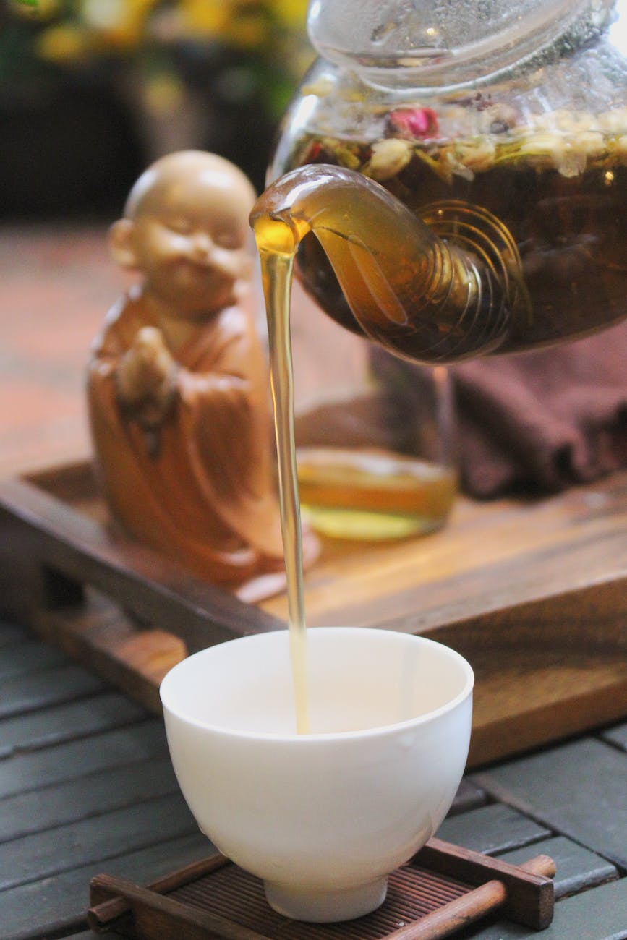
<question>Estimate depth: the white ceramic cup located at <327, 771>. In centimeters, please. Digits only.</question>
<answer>39.1</answer>
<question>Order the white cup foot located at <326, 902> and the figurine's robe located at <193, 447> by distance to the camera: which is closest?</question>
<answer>white cup foot</answer>
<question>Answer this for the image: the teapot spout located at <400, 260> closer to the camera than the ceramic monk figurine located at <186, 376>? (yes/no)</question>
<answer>Yes</answer>
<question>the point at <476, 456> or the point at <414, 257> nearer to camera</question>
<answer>point at <414, 257></answer>
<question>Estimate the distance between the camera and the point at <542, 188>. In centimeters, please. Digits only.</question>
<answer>46.6</answer>
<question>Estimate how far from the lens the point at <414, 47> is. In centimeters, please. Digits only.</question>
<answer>46.7</answer>
